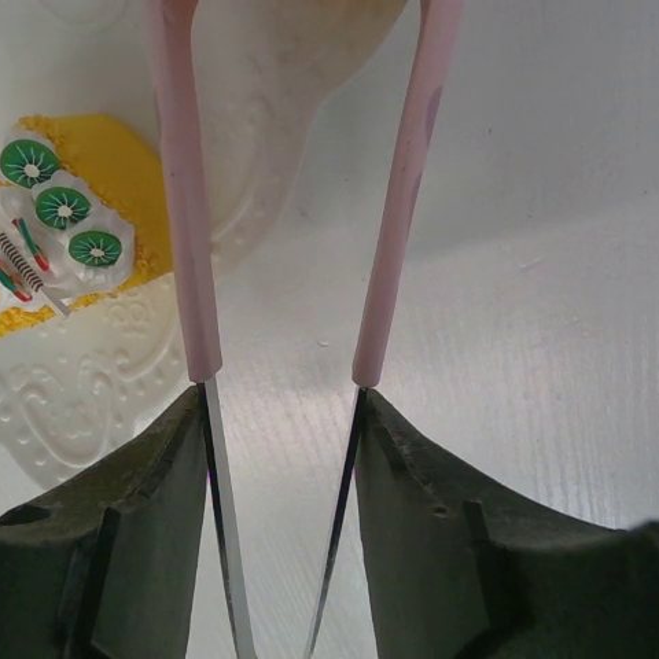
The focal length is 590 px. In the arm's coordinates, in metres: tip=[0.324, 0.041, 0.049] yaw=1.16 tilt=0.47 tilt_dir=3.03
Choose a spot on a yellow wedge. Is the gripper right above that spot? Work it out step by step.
Yellow wedge: at (61, 227)
Where the gripper would land: (301, 330)
Error right in the image ~ -0.060 m
Error up in the image ~ 0.038 m
Image right, in the arm's axes = (cos(yaw), sin(yaw)) = (cos(1.16), sin(1.16)) = (0.399, 0.917)
Image up, in the arm's axes = (-sin(yaw), cos(yaw)) = (-0.917, 0.399)
Move = error right * image right + error up * image up = -0.060 * (0.399, 0.917) + 0.038 * (-0.917, 0.399) = (-0.059, -0.040) m
Goal = tip + move = (0.324, 0.041) + (-0.059, -0.040) = (0.265, 0.001) m
Distance to move = sqrt((-0.059)**2 + (-0.040)**2) = 0.071 m
Lined up (within 0.02 m)? 0.071 >= 0.02, so no
